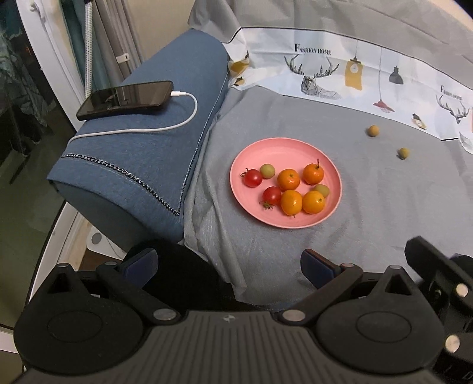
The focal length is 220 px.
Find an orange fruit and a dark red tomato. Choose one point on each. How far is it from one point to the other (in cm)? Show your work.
Orange fruit: pixel (288, 177), depth ≈ 35.6 cm
Dark red tomato: pixel (252, 177), depth ≈ 37.2 cm
Offset across the image ≈ 5.9 cm
Depth offset = 37.2 - 35.6 = 1.6 cm
Total distance = sqrt(offset across the image^2 + depth offset^2) = sqrt(5.9^2 + 1.6^2) = 6.1 cm
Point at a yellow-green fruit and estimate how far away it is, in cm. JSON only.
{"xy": [322, 188], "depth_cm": 35.4}
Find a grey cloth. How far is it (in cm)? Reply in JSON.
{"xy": [395, 200], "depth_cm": 35.0}
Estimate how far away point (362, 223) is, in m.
0.333
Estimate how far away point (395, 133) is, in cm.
45.8
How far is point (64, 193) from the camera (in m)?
0.246
